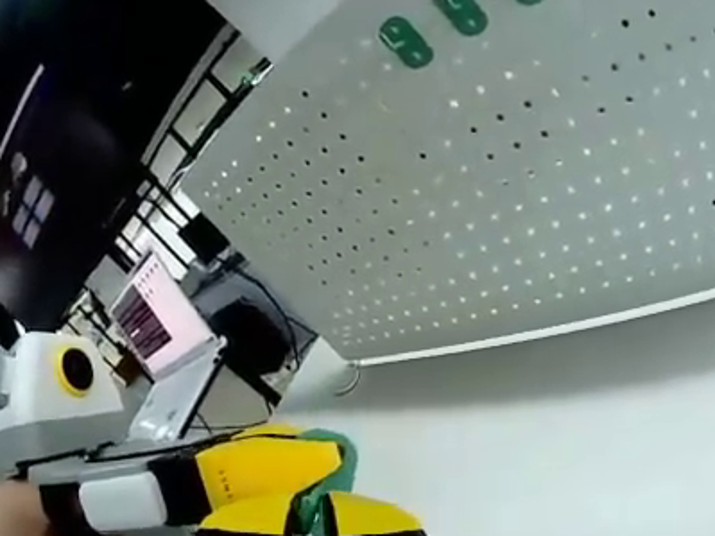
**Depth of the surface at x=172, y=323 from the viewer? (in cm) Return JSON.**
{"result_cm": 74.0}

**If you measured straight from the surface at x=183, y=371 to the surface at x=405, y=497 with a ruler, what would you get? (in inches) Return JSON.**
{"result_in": 24.3}

